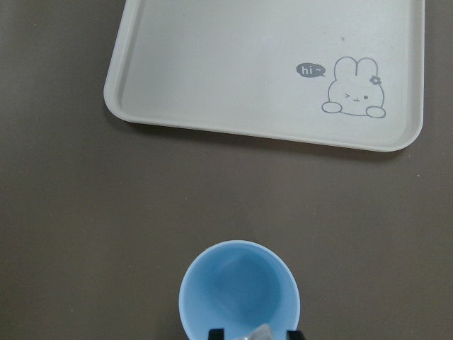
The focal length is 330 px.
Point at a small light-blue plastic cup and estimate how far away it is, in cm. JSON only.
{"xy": [238, 287], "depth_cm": 28.1}
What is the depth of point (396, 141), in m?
0.303
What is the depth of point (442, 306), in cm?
27.2
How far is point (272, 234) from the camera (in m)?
0.296
